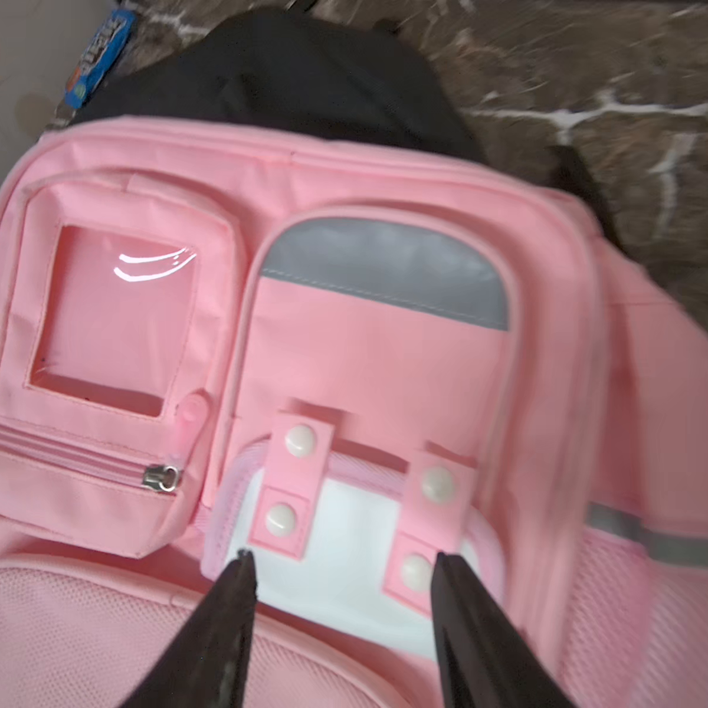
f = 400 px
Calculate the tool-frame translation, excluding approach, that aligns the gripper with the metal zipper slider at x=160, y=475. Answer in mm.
left 83 millimeters, down 37 millimeters
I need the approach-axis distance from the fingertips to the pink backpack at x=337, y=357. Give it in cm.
about 8.8 centimeters
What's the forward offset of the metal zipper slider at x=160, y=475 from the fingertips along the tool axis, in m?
about 0.071 meters
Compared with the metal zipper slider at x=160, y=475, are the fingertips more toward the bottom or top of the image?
bottom
